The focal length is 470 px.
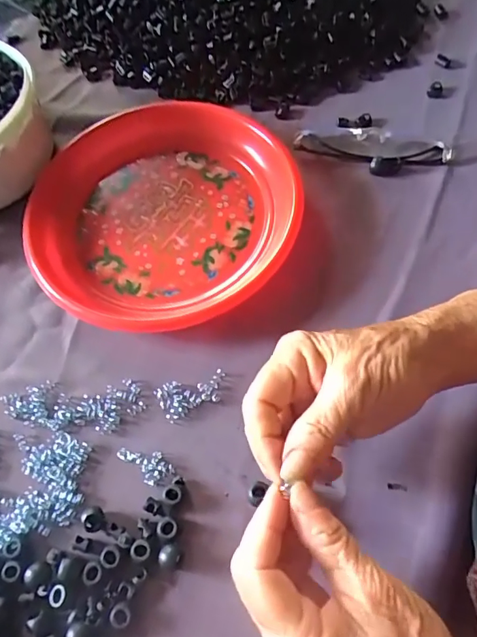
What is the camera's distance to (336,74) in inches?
18.39

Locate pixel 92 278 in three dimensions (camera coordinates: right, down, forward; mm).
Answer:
(-121, -33, 392)

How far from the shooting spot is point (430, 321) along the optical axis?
0.266m

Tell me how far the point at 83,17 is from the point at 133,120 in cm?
16.3

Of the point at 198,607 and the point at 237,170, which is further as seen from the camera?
the point at 237,170

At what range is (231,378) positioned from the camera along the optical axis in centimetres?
34.9

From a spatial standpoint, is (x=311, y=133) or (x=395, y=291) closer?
(x=395, y=291)

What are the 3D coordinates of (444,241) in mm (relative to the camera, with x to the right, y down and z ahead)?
(169, -63, 389)

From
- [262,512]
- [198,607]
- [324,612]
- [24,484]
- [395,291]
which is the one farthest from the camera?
[395,291]

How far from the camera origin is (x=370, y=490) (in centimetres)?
31.1

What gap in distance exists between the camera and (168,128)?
43.9 centimetres

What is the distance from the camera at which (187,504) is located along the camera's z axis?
1.025 ft

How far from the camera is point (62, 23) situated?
0.520 meters

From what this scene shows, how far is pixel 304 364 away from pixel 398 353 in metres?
0.050

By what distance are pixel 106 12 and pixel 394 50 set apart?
0.297 meters

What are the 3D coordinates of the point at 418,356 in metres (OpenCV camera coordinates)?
(0.098, 0.020, 0.257)

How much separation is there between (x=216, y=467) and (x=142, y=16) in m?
0.439

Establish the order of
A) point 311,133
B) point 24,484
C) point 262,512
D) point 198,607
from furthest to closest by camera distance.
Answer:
point 311,133 > point 24,484 > point 198,607 > point 262,512

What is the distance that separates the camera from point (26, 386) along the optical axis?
1.153 feet

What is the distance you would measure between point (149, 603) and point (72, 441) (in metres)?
0.115

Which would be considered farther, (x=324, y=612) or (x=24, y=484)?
(x=24, y=484)

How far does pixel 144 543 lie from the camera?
0.295 meters

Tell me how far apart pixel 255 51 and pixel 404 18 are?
0.172m
